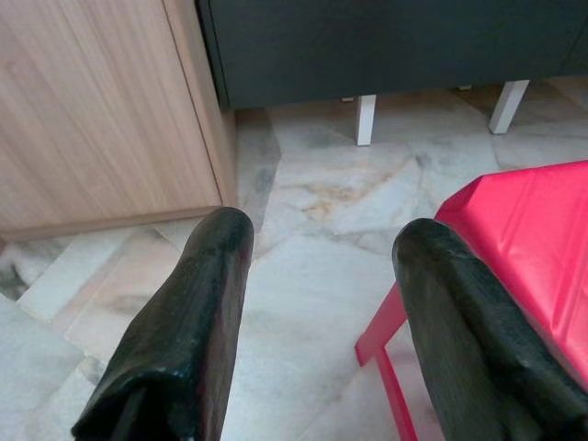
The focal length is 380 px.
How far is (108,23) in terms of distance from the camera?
516 mm

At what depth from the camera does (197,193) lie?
78.3 centimetres

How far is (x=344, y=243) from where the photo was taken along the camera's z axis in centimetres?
85.0

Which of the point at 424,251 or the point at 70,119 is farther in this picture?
the point at 70,119

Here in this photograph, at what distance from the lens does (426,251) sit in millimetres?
87

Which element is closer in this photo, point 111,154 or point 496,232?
point 496,232

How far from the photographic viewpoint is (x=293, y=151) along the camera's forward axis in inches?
42.41

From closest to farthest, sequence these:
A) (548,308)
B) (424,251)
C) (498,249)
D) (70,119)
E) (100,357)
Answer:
1. (424,251)
2. (548,308)
3. (498,249)
4. (70,119)
5. (100,357)

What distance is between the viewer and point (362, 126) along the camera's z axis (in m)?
1.02

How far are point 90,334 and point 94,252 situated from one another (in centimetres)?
21.0

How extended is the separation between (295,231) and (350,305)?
0.736 feet

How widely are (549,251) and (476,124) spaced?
96.0 cm

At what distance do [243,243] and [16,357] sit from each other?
0.85 metres

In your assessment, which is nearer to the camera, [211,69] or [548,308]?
[548,308]

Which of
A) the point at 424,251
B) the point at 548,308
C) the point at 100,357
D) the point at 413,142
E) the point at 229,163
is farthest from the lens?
the point at 413,142

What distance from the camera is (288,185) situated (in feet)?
3.23

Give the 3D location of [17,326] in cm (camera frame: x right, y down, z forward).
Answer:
(-56.3, 21.5, 74.8)

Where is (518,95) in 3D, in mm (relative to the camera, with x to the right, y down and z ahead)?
(592, -333, 978)

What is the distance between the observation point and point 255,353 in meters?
0.69

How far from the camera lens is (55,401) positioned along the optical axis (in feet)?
2.14

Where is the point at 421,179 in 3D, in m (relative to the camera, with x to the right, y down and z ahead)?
(0.329, -0.107, 0.975)

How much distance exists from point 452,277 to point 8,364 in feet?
2.92

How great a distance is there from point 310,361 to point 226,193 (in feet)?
1.25
